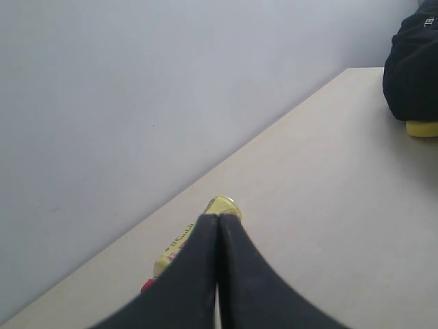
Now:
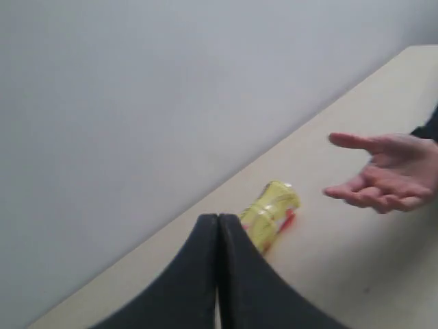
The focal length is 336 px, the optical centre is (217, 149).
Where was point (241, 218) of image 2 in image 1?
[185, 232]
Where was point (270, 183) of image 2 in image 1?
[215, 198]
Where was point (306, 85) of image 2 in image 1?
[252, 102]
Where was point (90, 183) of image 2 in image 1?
[26, 201]
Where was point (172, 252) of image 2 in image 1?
[115, 271]
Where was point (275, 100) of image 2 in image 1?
[222, 116]
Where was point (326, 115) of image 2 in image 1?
[270, 131]
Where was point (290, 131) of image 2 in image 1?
[237, 146]
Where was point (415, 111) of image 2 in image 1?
[348, 127]
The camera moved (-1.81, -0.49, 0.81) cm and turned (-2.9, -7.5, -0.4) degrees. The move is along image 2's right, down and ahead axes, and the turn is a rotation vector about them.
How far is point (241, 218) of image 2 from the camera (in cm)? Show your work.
In image 1: (185, 232)
Lens distortion: small
With the camera's turn undone = (185, 232) rotated by (2.9, 7.5, 0.4) degrees = (229, 214)
Parallax in x = 229 − 241 = -12 px
Pixels from centre = 229 − 217 = 12 px
Depth = (focal length × move right − pixels from centre × move ahead) ÷ parallax = (336 × (-1.81) − 12 × 0.81) ÷ (-12) = (-608.16 − 9.72) ÷ (-12) = -617.88 ÷ (-12) = 51.5 cm
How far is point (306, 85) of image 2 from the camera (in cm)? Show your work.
In image 1: (252, 102)
Lens distortion: small
With the camera's turn undone = (252, 102) rotated by (2.9, 7.5, 0.4) degrees = (298, 84)
Parallax in x = 298 − 306 = -8 px, too small to triangulate
Depth ≈ 82.7 cm
